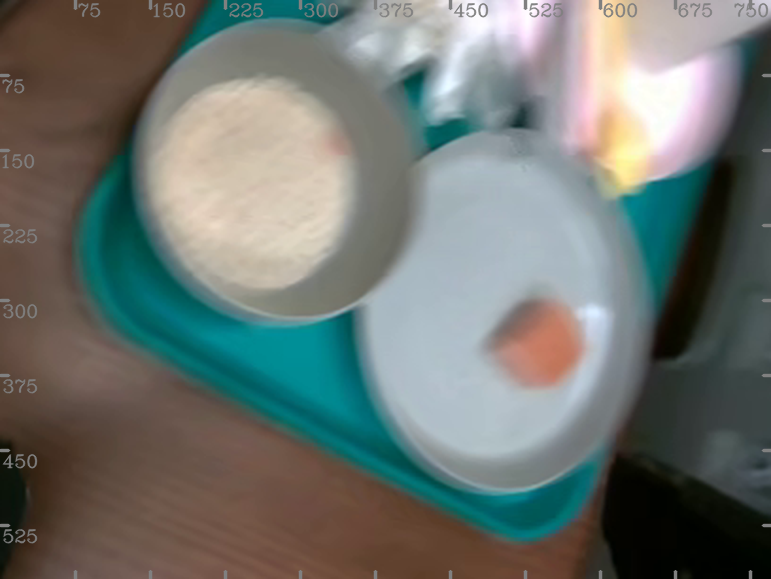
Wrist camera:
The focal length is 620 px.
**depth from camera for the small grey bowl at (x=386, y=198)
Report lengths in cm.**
28.0 cm

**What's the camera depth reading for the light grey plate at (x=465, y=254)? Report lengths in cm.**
32.5 cm

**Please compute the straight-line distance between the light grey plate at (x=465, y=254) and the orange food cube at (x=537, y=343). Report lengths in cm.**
5.8 cm

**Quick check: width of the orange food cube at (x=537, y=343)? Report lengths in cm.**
4.7 cm

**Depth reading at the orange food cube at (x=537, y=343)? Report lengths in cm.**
31.5 cm

